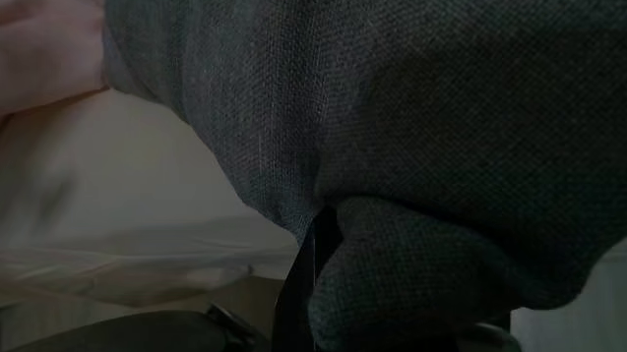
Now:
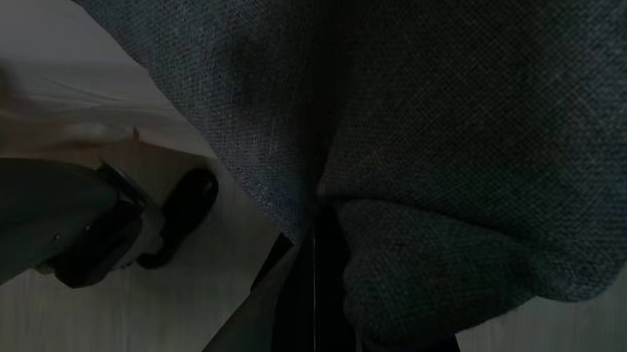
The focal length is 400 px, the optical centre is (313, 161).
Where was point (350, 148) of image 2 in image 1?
moved
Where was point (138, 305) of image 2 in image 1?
out of view
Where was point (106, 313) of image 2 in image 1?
out of view
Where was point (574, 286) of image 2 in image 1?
on the gripper
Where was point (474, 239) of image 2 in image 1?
on the gripper
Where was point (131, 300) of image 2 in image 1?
out of view
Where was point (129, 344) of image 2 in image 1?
out of view
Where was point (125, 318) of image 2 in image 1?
out of view
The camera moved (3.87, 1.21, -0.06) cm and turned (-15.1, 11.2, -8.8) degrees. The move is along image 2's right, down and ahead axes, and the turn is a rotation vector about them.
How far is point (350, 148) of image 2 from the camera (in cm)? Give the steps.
In image 1: it moved, so can't triangulate
Depth ~ 7.2 cm
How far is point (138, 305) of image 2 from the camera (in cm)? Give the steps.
In image 1: out of view, so can't triangulate
Depth ~ 67.3 cm
